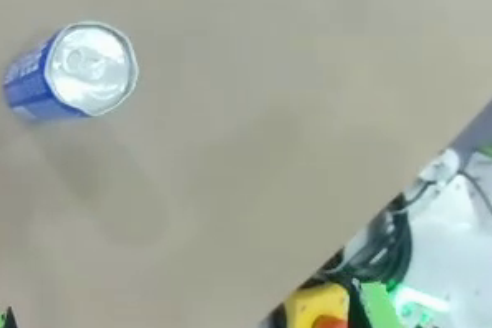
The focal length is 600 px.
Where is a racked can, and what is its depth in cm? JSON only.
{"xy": [82, 73], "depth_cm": 31.6}
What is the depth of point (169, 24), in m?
0.483
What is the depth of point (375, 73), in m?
0.574
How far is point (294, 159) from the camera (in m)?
0.532
